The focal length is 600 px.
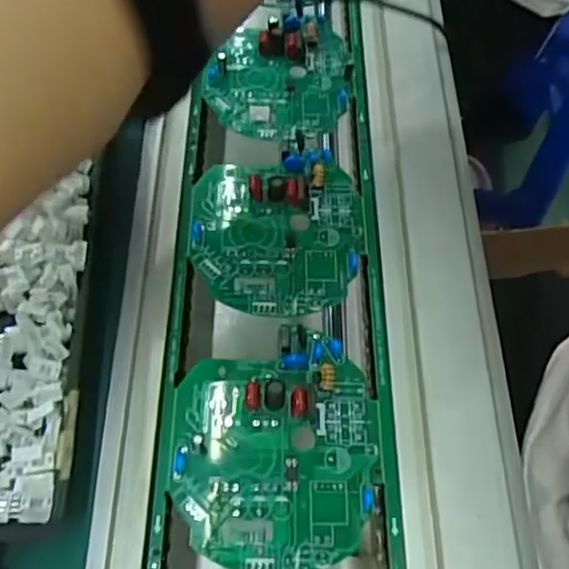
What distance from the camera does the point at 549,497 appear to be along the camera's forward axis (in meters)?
0.340

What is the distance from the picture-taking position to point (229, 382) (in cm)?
25.3

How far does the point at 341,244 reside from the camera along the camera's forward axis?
287 millimetres

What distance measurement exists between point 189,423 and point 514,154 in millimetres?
1278

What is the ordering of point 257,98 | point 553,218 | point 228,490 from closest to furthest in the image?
1. point 228,490
2. point 257,98
3. point 553,218

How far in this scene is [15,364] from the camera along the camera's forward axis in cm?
22.6

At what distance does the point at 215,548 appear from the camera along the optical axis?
222 millimetres

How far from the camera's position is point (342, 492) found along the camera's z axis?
0.769 feet

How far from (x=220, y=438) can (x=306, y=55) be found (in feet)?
0.733

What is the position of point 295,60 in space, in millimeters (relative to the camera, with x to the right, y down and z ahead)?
(6, -128, 340)

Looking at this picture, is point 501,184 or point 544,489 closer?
point 544,489

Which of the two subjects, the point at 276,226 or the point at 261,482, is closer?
the point at 261,482

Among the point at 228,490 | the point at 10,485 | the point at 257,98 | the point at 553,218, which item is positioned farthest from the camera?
the point at 553,218

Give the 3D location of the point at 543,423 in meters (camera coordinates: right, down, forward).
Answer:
(0.161, 0.086, 0.370)

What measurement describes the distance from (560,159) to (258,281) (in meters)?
0.830

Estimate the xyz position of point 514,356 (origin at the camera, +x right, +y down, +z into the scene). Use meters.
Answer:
(0.162, 0.051, 0.419)

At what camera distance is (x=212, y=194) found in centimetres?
29.6

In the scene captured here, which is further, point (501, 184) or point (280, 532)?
point (501, 184)

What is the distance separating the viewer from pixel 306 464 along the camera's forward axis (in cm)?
23.9

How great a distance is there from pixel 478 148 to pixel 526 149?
0.107 m

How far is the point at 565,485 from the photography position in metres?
0.336

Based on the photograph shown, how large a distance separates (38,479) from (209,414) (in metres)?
0.069

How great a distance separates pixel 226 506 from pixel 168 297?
0.093 m
